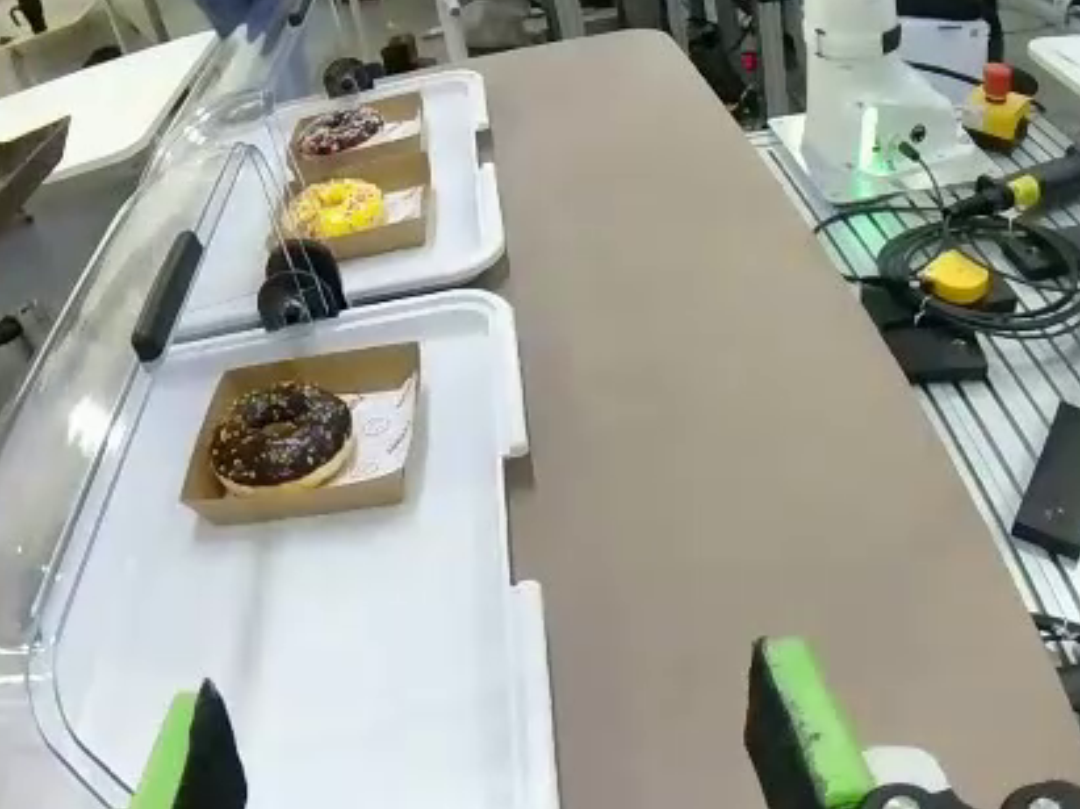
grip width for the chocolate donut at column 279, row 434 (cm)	9.1
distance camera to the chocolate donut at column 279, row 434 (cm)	58.7
